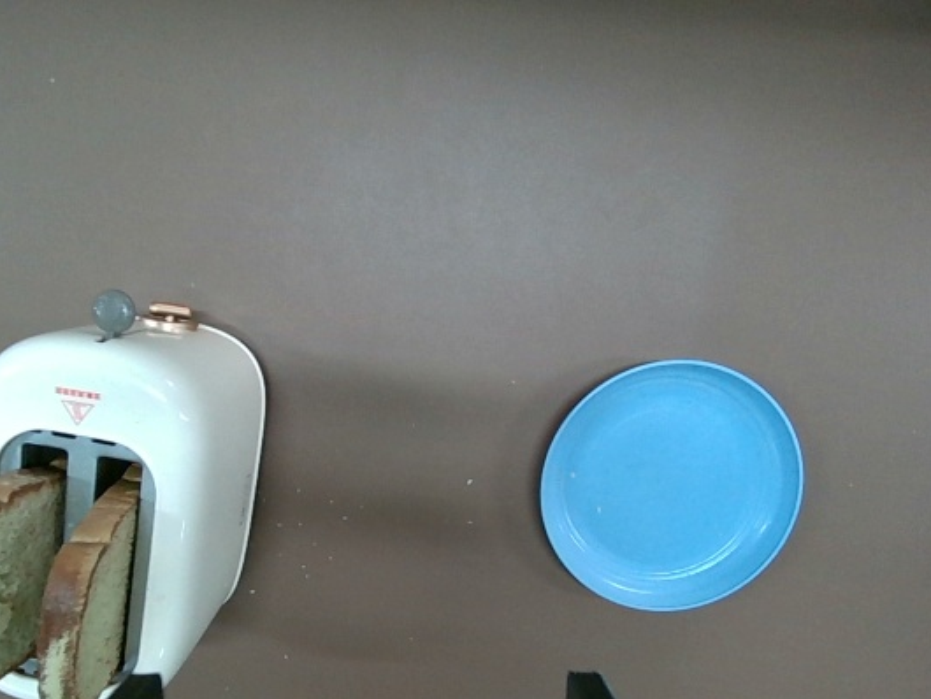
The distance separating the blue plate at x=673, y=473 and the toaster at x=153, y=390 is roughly 38.4 cm.
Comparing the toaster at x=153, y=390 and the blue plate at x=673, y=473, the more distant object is the blue plate.
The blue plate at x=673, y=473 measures 19.7 cm across.
